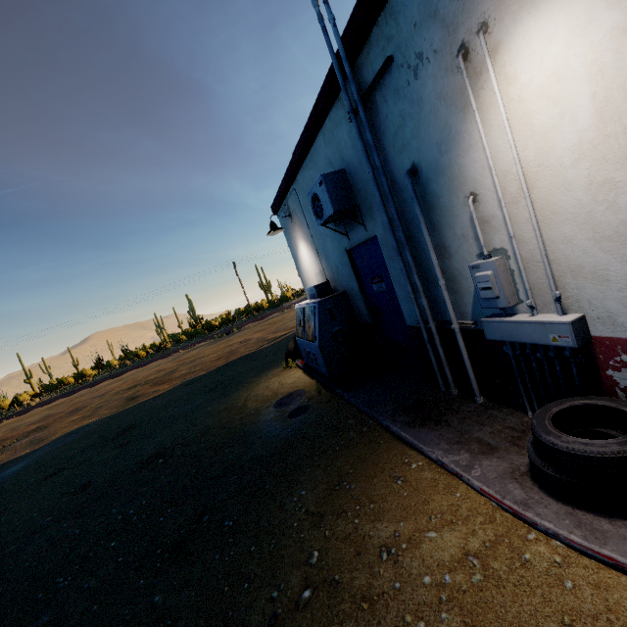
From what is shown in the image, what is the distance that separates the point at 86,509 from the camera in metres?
5.12

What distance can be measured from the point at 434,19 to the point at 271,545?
4.54m

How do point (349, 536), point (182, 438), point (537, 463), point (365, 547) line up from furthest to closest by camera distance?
point (182, 438) > point (349, 536) > point (365, 547) > point (537, 463)

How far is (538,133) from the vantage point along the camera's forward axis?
2086mm

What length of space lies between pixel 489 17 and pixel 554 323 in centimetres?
216

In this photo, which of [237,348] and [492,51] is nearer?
[492,51]

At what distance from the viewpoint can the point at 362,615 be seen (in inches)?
74.5

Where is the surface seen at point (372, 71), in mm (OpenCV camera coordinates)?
(623, -2548, 3295)

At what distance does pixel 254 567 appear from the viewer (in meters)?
2.59

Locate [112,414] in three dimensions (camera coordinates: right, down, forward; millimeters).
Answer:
(-8223, 4142, 12805)

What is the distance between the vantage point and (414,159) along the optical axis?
10.5 ft

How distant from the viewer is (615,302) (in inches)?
79.8

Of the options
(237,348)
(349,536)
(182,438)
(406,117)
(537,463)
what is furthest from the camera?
(237,348)

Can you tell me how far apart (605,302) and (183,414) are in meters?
9.14

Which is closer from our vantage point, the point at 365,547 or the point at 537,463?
the point at 537,463

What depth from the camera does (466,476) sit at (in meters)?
2.50

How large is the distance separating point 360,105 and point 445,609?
435cm

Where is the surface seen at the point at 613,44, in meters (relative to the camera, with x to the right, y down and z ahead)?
(1.55, -1.39, 1.62)

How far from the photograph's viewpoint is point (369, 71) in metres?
3.33

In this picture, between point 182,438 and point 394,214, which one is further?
point 182,438

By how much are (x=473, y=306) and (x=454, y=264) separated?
47 cm

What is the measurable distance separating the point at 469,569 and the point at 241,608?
5.38ft

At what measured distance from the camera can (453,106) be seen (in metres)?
2.59
